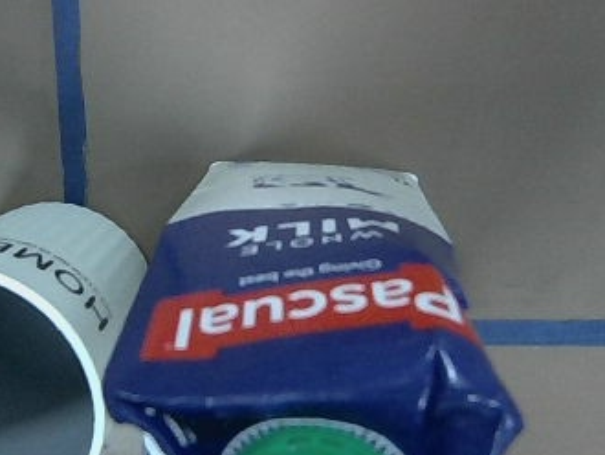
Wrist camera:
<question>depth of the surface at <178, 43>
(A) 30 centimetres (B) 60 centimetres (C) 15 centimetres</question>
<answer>A</answer>
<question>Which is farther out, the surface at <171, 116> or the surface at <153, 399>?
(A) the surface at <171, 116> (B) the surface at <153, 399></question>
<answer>A</answer>
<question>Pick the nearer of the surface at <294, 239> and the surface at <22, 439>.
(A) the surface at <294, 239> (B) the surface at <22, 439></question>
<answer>A</answer>
